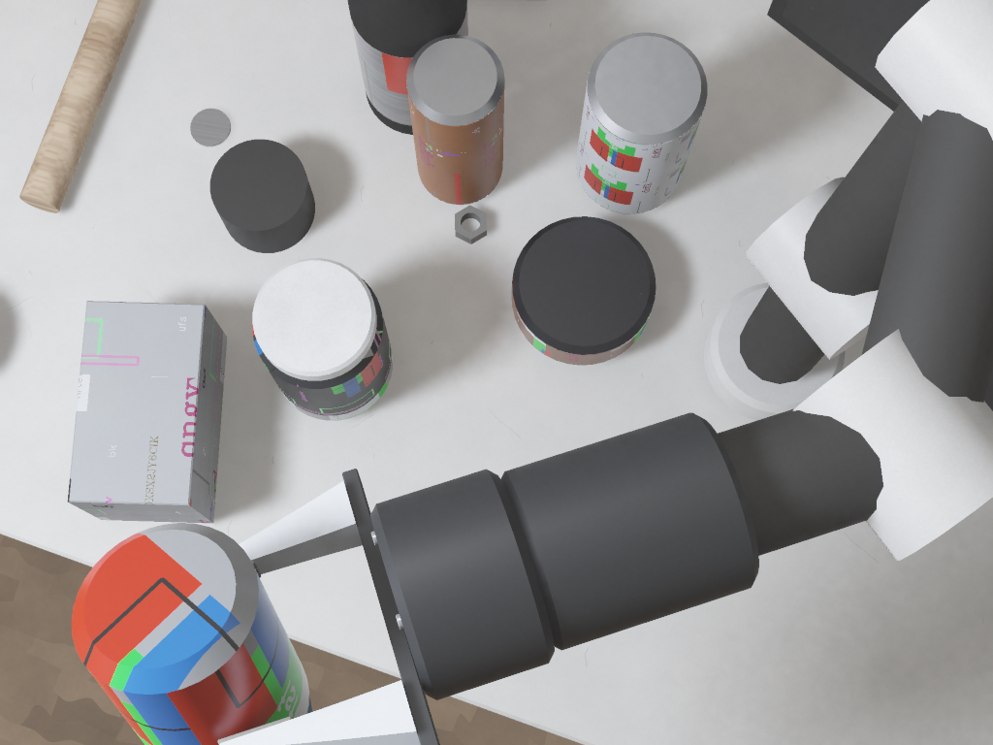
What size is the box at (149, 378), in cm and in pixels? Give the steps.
Real size ≈ 12.5 cm
Opposite edges: (140, 520), (155, 302)
Apparent size = sqrt((155 - 140)^2 + (520 - 302)^2) = 219 px
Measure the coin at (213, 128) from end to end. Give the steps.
Real size ≈ 2.5 cm
Opposite edges: (190, 128), (230, 128)
Apparent size = 230 - 190 = 40 px
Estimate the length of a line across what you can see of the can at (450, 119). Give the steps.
Real size ≈ 5.1 cm
Opposite edges: (411, 119), (503, 119)
Apparent size = 503 - 411 = 92 px
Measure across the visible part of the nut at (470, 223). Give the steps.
Real size ≈ 2.4 cm
Opposite edges: (470, 206), (470, 243)
Apparent size = 243 - 206 = 37 px
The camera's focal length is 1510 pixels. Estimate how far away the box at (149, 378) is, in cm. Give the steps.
Depth = focal length * real size / apparent size = 1510 * 12.5 / 219 = 86.2 cm
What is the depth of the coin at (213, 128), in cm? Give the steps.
Depth = focal length * real size / apparent size = 1510 * 2.5 / 40 = 94.4 cm
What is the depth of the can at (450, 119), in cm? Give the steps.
Depth = focal length * real size / apparent size = 1510 * 5.1 / 92 = 83.7 cm
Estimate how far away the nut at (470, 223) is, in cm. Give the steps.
Depth = focal length * real size / apparent size = 1510 * 2.4 / 37 = 97.9 cm
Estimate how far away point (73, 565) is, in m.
1.778
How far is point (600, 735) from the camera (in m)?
0.862
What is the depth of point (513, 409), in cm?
90.6
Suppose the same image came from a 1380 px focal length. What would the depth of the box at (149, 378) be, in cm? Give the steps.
Depth = focal length * real size / apparent size = 1380 * 12.5 / 219 = 78.8 cm
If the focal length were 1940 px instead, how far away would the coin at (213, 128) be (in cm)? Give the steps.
Depth = focal length * real size / apparent size = 1940 * 2.5 / 40 = 121.2 cm
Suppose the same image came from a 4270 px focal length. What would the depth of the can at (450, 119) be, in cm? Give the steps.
Depth = focal length * real size / apparent size = 4270 * 5.1 / 92 = 236.7 cm
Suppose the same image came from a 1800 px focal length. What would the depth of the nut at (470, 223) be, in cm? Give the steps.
Depth = focal length * real size / apparent size = 1800 * 2.4 / 37 = 116.8 cm
